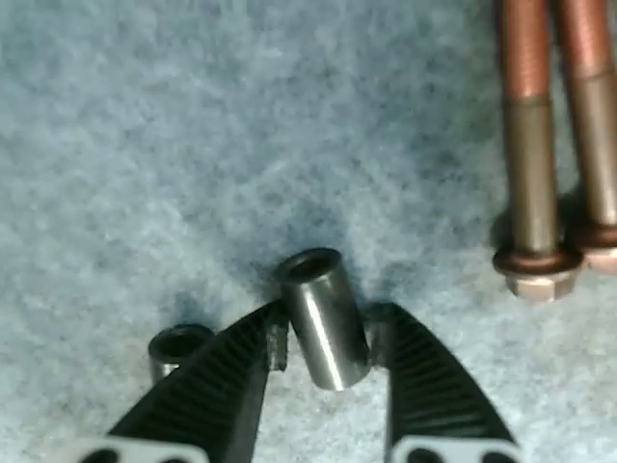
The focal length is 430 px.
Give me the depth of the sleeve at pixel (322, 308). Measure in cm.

Approximately 10.2 cm.

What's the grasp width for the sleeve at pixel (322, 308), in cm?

It measures about 1.7 cm.

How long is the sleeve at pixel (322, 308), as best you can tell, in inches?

Looks like 1.4 in.

